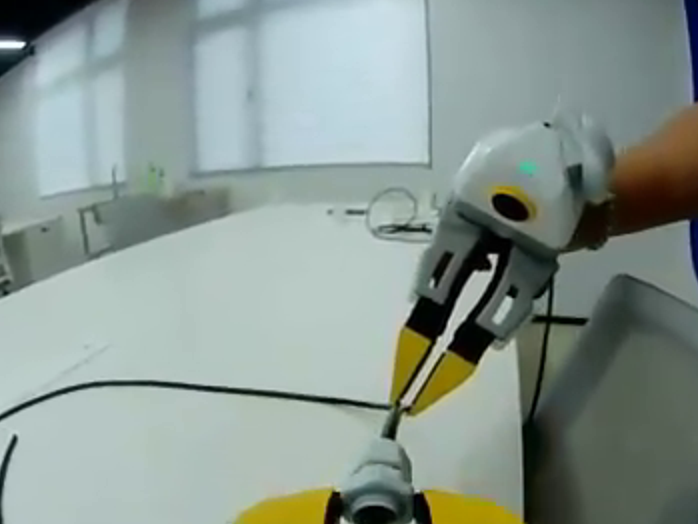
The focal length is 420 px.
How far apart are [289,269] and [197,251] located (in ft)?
1.371

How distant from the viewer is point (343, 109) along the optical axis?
254.2cm

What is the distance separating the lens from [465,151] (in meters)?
2.350

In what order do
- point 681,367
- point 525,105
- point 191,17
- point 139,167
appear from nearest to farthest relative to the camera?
point 681,367, point 525,105, point 191,17, point 139,167

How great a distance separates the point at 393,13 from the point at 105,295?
2322mm

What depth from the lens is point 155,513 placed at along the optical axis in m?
0.267

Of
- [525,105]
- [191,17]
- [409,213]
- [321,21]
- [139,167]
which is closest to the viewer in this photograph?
[409,213]

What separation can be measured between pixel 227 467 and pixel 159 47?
352.1 centimetres

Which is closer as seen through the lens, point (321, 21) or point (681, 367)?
point (681, 367)

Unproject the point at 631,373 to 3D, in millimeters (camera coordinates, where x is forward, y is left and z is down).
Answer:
(264, -215, 81)

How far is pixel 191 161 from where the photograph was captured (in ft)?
9.783

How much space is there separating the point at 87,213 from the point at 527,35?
3.417m

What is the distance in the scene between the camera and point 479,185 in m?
0.224

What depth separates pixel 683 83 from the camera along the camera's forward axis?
175.7 cm

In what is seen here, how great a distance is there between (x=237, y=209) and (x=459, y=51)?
181.1 cm

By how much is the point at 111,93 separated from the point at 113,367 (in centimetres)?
358.7

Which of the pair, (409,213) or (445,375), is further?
(409,213)

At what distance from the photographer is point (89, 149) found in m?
3.337

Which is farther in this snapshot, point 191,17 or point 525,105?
point 191,17

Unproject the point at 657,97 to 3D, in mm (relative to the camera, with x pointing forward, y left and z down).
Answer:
(1852, -1754, -1019)

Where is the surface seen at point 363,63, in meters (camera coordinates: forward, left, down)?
(2.435, -0.071, -1.242)

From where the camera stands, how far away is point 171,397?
44.1 centimetres

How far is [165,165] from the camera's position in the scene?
10.077 feet
